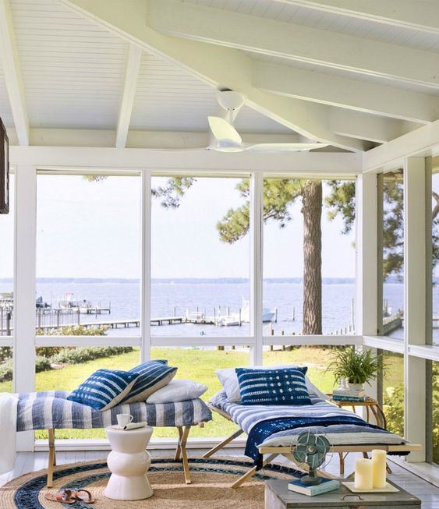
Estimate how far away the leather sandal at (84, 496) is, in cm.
496.1
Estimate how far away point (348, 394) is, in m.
5.867
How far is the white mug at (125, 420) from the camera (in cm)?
509.8
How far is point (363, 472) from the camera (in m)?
3.842
